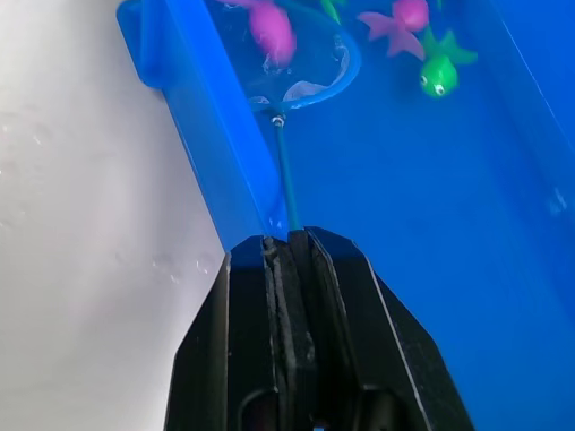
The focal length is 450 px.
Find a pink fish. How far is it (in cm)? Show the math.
Position in the image: (410, 10)
Endpoints: (361, 21), (425, 27)
Size in pixels = √((425 - 361)² + (27 - 21)²) = 64 px
True size ≈ 3.1 cm
Depth = focal length · true size / size in pixels = 450 · 3.1 / 64 = 21.8 cm
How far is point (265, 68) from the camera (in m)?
0.193
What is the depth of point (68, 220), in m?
0.171
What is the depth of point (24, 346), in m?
0.157
